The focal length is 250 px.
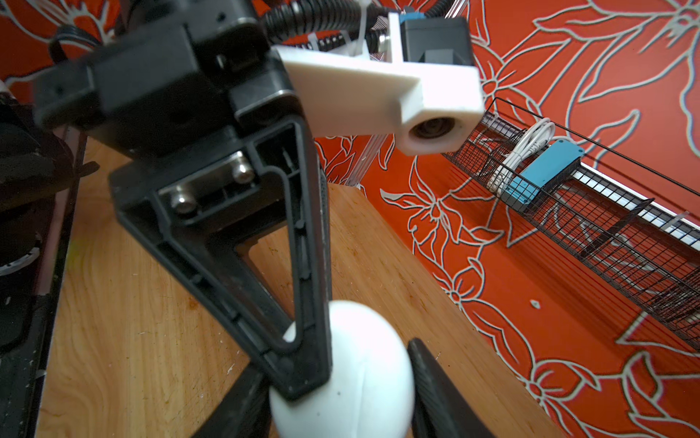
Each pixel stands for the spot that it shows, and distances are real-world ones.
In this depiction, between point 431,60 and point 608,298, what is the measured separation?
25.86 inches

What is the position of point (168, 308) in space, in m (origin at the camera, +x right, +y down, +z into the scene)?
(-0.206, 0.108, 0.292)

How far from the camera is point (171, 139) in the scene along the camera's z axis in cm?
7.5

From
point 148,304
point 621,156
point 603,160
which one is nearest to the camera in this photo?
point 148,304

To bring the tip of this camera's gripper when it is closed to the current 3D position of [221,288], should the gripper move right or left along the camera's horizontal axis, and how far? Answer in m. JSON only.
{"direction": "left", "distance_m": 0.037}

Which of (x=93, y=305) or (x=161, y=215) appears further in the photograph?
(x=93, y=305)

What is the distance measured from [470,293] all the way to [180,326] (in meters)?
0.655

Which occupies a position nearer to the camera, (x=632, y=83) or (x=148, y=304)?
(x=148, y=304)

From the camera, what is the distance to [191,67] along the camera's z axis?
0.063m

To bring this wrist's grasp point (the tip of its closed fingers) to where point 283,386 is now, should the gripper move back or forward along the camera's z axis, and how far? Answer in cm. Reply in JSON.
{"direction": "back", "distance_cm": 2.2}

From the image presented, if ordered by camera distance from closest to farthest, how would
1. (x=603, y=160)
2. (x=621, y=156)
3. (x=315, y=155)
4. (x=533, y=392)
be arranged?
(x=315, y=155) → (x=621, y=156) → (x=603, y=160) → (x=533, y=392)

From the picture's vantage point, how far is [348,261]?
0.549m

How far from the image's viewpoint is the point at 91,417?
7.94 inches

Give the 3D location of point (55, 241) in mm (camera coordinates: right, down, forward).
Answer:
(-332, 32, 284)

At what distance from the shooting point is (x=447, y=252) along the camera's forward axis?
70.5 cm

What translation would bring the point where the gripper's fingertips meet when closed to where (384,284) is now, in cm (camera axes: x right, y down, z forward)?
(9.6, 10.2, 45.6)

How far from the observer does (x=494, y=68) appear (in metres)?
0.639

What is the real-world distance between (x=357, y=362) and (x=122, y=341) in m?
0.293

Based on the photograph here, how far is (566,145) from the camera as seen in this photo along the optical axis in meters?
0.480

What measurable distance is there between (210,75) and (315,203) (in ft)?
0.152

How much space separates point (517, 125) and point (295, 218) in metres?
0.707

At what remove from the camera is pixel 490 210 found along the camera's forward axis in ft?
2.082

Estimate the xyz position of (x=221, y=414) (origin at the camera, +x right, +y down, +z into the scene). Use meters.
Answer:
(-0.030, 0.047, 0.061)

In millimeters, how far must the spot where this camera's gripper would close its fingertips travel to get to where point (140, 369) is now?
261

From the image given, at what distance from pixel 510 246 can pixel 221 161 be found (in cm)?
69.7

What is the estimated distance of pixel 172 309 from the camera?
0.962ft

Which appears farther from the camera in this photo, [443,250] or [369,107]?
[443,250]
